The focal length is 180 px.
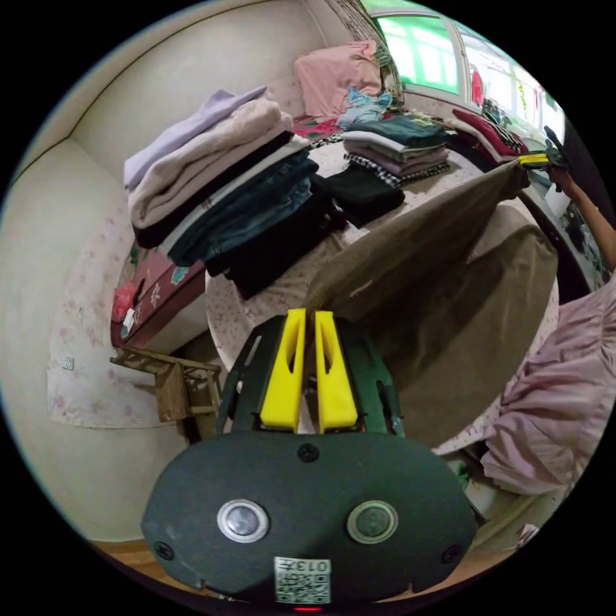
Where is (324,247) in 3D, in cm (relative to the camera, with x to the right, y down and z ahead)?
(4.7, -22.8, 60.0)

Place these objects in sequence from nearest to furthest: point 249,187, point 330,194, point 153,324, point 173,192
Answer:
point 173,192, point 249,187, point 330,194, point 153,324

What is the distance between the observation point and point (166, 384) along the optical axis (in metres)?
1.231

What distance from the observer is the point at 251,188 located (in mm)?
343

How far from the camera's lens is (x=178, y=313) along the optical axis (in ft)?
4.019

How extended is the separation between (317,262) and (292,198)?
218mm

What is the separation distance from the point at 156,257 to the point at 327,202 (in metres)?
1.793

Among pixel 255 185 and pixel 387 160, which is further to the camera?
pixel 387 160

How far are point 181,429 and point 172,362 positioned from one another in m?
0.959

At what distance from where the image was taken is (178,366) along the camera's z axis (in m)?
1.248

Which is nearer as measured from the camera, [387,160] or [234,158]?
[234,158]

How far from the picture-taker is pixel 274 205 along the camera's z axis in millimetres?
433

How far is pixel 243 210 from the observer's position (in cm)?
36.6

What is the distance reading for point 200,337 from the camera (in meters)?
1.901

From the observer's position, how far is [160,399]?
1211 millimetres

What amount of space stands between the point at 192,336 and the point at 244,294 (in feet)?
4.877

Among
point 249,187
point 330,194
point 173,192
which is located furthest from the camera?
point 330,194

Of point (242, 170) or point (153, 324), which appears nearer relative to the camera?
point (242, 170)

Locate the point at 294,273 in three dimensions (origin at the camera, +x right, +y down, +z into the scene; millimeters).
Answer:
(-57, -136, 603)

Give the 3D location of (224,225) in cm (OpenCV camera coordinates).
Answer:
(-19.9, -20.1, 35.9)

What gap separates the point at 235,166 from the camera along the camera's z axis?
27.8cm

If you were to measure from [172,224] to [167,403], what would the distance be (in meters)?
1.641

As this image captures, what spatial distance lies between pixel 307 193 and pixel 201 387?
85.11 inches
